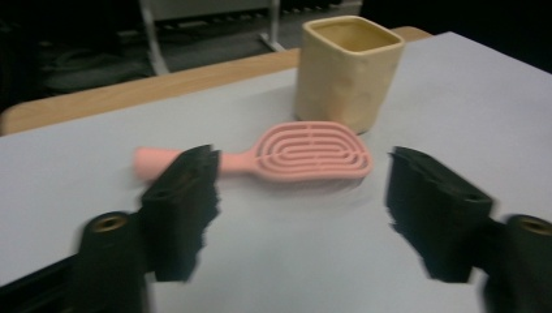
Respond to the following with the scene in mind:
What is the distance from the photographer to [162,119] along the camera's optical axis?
0.337 metres

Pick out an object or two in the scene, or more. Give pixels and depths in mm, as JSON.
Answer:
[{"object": "hairbrush", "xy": [293, 155], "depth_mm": 266}, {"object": "cup", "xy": [345, 68], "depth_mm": 257}]

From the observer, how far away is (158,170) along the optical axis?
0.249 metres

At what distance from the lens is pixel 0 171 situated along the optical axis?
0.267 meters

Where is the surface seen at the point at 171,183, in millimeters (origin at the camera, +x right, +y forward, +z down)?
(-28, 75, 7)

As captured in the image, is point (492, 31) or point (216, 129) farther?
point (492, 31)

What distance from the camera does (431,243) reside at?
0.256 ft

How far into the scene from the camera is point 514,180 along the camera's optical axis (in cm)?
30.6

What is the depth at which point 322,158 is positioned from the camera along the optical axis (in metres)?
0.266

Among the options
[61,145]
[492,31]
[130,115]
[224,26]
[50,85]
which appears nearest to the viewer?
[61,145]

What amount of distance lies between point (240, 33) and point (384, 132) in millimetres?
1922

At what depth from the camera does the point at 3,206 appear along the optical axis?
24.1cm

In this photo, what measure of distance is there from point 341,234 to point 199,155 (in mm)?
187

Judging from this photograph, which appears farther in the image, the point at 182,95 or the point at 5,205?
the point at 182,95

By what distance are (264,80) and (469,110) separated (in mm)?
296

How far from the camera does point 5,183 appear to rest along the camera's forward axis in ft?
0.848

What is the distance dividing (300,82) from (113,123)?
0.722ft

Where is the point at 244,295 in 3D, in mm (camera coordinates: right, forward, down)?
(-23, 205, 101)
